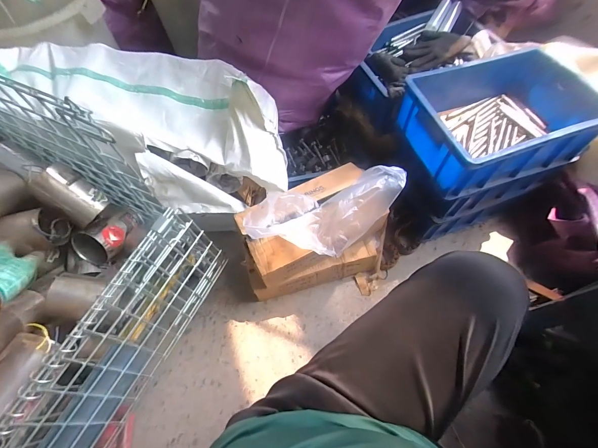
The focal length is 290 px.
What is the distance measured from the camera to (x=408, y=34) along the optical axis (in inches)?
36.65

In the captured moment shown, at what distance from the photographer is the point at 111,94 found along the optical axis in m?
0.682

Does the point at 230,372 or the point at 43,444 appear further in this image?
the point at 230,372

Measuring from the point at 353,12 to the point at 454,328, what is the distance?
0.635 metres

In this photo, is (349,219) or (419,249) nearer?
(349,219)

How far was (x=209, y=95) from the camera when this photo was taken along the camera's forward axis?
771mm

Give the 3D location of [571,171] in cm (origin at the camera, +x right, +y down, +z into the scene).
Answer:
(77.7, -15.1, 84.0)

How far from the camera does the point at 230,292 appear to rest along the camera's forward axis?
913 millimetres

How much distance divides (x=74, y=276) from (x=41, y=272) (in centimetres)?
17.6

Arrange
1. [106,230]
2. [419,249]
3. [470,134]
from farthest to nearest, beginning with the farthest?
[419,249]
[470,134]
[106,230]

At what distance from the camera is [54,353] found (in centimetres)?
49.4

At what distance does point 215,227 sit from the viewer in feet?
2.979

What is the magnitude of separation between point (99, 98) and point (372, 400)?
2.617ft

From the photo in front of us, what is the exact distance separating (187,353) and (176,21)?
1138mm

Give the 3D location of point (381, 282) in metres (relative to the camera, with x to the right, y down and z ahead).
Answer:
(0.254, 0.180, 0.905)

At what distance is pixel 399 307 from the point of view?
1.398 ft

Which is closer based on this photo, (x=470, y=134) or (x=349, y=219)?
(x=349, y=219)

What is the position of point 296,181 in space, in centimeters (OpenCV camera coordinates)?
(-0.7, -12.9, 89.1)

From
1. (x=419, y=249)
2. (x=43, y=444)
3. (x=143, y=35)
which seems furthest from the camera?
(x=143, y=35)

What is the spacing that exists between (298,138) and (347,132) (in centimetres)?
18.2

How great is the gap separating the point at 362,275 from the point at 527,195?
0.553 metres

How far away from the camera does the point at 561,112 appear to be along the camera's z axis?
2.437ft

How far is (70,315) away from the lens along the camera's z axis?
57.4cm
